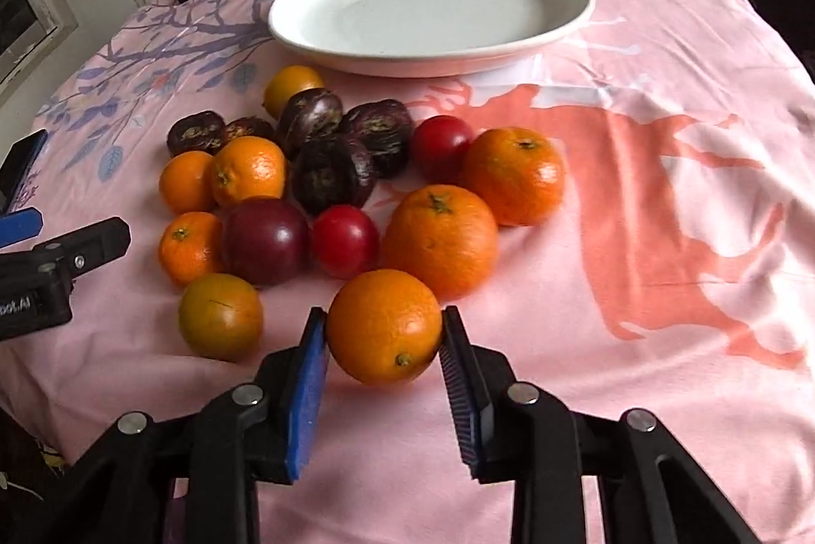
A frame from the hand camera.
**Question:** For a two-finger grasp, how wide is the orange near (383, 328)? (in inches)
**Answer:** 1.3 inches.

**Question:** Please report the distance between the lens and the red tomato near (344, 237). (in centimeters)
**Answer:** 15.5 centimeters.

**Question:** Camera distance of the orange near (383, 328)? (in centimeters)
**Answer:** 10.1 centimeters.

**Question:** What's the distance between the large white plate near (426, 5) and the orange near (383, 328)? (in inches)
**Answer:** 11.3 inches.

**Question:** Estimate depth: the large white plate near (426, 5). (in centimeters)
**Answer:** 30.0 centimeters.

